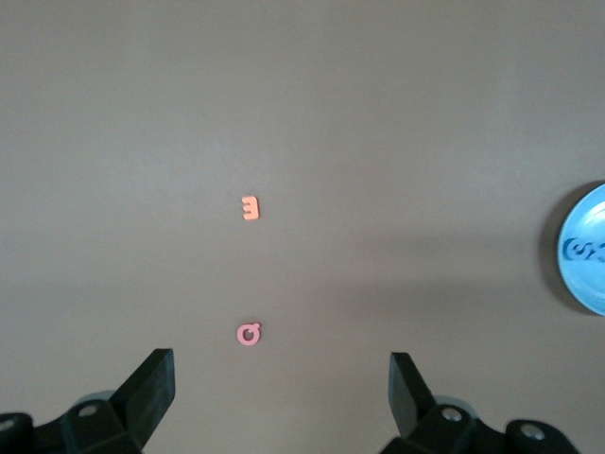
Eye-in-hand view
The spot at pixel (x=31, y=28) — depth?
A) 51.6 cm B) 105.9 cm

A) 51.6 cm

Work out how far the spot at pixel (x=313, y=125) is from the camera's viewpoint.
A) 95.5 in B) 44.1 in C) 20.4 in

C) 20.4 in

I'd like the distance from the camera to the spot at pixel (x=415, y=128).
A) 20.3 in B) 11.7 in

A) 20.3 in

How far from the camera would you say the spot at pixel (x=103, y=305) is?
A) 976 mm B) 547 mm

B) 547 mm

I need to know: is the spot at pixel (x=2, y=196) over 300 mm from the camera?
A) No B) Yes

B) Yes

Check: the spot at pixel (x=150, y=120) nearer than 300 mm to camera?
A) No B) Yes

A) No

